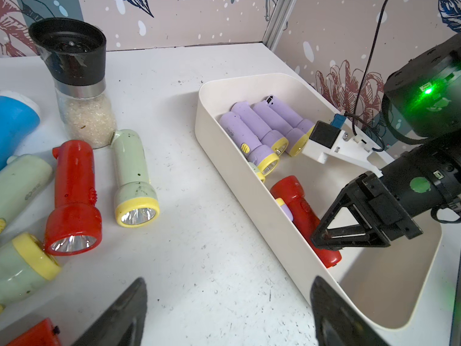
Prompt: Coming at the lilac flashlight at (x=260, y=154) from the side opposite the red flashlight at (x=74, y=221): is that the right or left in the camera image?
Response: right

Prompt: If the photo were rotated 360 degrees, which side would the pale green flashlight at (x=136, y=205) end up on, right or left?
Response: left

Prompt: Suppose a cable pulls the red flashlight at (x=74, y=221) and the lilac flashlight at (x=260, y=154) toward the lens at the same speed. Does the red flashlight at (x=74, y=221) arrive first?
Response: yes

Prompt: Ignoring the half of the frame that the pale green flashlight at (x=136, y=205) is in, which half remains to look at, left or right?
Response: right

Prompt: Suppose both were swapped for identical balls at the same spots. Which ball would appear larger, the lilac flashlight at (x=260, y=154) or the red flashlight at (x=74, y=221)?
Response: the red flashlight

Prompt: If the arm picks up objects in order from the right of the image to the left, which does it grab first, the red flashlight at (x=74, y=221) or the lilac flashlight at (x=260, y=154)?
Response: the lilac flashlight

